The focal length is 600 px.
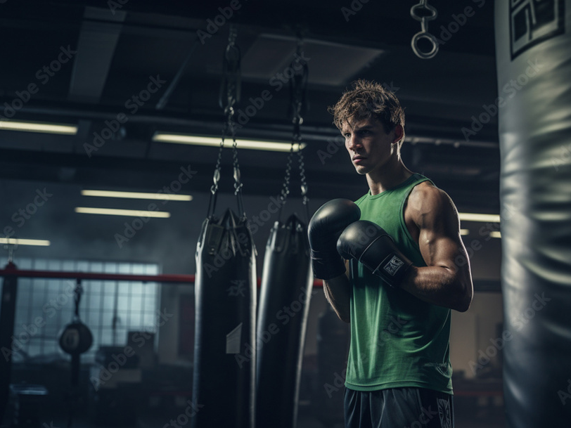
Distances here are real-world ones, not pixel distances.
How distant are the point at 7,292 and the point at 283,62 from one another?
3.00 m

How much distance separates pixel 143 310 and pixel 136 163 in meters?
4.98

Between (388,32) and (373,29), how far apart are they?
3.4 inches

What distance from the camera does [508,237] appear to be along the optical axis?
1.32 m

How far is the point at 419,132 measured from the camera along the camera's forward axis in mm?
5239

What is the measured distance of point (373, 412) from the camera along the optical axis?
1563 mm

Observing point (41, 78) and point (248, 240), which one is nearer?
point (248, 240)

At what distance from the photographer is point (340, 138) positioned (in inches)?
224

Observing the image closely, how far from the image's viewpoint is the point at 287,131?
543 centimetres

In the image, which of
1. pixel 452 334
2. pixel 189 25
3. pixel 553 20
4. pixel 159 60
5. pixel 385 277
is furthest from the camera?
pixel 452 334

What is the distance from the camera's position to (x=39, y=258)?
1182 centimetres

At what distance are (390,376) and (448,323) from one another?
0.22 m

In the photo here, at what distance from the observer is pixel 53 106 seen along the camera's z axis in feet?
16.2

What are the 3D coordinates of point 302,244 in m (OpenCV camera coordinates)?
(0.08, 0.14, 2.86)

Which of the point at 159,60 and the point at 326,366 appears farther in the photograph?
the point at 326,366

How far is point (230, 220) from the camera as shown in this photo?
259 centimetres

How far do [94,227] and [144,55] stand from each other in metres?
6.64

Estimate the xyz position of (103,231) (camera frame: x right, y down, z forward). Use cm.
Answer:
(-359, 35, 1205)

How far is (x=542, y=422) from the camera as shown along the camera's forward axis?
113 cm

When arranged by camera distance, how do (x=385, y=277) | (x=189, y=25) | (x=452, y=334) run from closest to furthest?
(x=385, y=277)
(x=189, y=25)
(x=452, y=334)

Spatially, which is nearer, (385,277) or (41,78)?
(385,277)

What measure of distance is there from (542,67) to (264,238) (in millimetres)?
11218

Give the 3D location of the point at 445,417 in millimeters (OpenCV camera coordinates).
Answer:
(405, 515, 1515)
